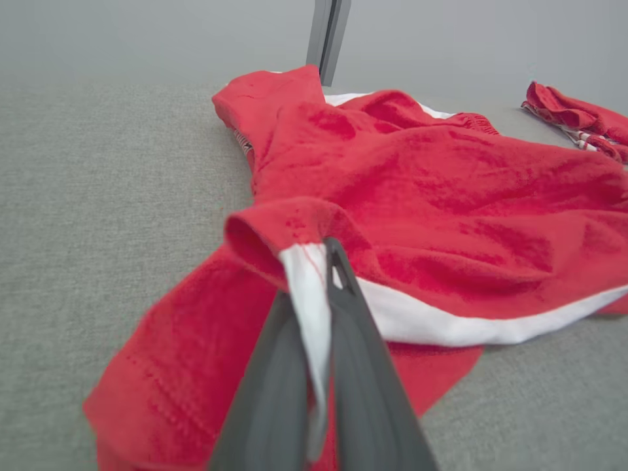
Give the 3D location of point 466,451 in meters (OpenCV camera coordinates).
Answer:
(0.060, 0.085, 0.124)

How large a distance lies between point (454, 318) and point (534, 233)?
0.066m

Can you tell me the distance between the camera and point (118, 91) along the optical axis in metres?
0.260

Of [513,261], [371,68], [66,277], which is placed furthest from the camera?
[371,68]

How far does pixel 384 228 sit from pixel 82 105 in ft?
0.775

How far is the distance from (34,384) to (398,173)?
0.184 m

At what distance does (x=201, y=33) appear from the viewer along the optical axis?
538 mm

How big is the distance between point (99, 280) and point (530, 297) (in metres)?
0.199

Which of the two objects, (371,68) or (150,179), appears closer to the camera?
(150,179)

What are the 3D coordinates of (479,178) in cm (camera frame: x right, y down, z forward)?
(10.0, -3.4, 18.8)

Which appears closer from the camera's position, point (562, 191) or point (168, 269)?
point (168, 269)

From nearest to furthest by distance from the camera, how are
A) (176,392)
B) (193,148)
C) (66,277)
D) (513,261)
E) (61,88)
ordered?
1. (176,392)
2. (66,277)
3. (513,261)
4. (193,148)
5. (61,88)

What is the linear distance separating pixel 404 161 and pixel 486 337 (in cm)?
10.3

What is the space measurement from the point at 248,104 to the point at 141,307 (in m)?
0.133

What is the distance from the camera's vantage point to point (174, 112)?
0.246 m

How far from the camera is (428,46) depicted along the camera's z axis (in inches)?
25.38

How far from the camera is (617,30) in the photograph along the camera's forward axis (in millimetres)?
702

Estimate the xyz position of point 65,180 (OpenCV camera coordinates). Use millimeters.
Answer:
(-135, -30, 175)

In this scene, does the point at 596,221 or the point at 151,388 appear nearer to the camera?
the point at 151,388

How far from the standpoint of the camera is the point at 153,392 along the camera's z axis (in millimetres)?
105

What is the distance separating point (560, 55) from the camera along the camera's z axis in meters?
0.727

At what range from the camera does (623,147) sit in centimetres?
34.5

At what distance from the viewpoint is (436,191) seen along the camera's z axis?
0.187 meters
